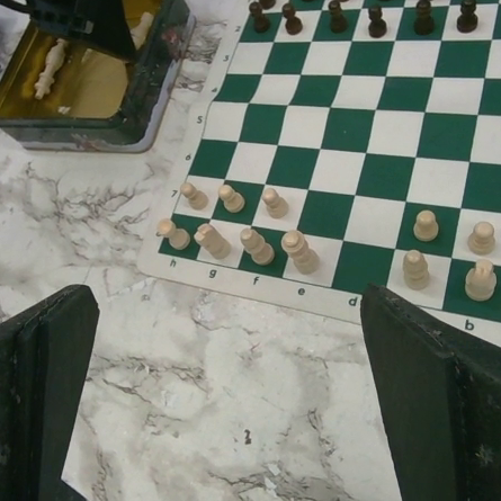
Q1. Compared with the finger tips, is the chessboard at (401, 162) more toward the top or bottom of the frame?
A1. The chessboard at (401, 162) is nearer the top of the frame than the finger tips.

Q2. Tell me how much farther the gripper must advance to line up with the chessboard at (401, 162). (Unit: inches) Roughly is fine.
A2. Still 8in.

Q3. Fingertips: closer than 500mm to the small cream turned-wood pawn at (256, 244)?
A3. Yes.

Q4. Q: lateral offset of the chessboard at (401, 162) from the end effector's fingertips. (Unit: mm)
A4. Roughly 123mm right.

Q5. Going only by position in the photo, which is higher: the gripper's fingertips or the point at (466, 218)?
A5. The point at (466, 218) is higher in the photo.

